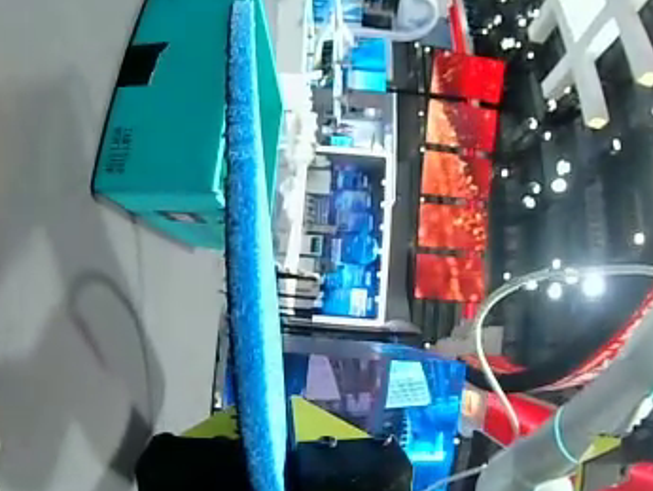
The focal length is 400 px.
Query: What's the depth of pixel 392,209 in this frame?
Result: 6.59 m
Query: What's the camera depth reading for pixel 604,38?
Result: 3.92 m
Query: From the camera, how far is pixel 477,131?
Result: 6.58 m
